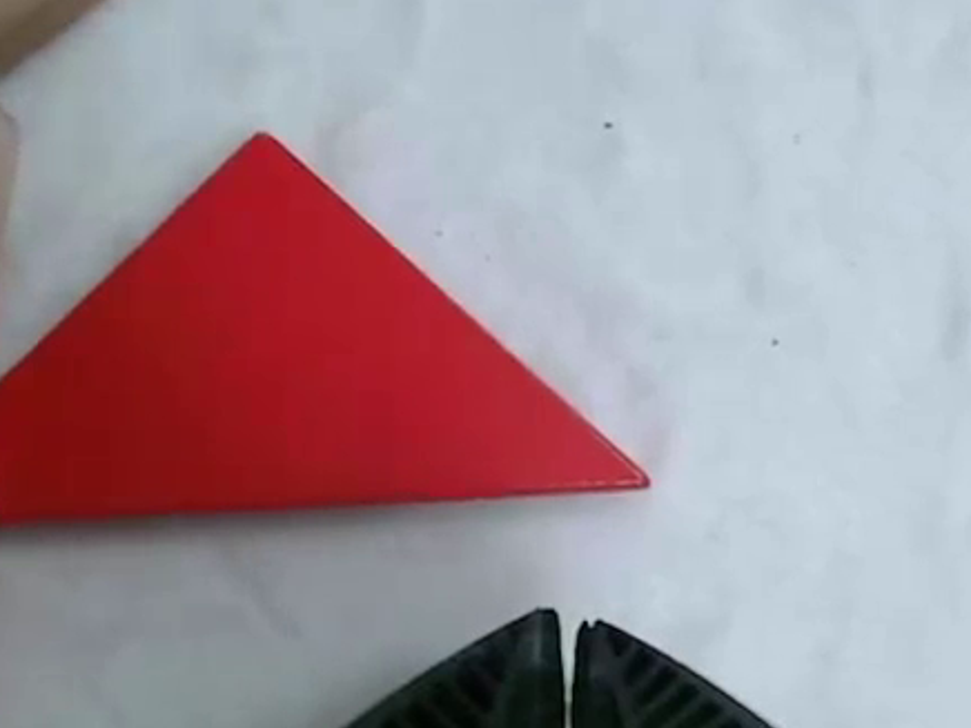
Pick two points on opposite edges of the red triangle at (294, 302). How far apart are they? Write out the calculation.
Actual size ≈ 4.6 cm
Edges: (285, 146), (307, 508)
Apparent size = sqrt((307 - 285)^2 + (508 - 146)^2) = 363 px
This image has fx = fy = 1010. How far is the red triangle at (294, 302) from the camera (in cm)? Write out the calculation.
Depth = focal length * actual size / apparent size = 1010 * 4.6 / 363 = 12.8 cm
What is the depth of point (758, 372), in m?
0.146
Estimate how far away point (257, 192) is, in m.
0.129
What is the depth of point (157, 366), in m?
0.125
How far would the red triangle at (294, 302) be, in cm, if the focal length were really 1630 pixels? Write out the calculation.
Depth = focal length * actual size / apparent size = 1630 * 4.6 / 363 = 20.7 cm
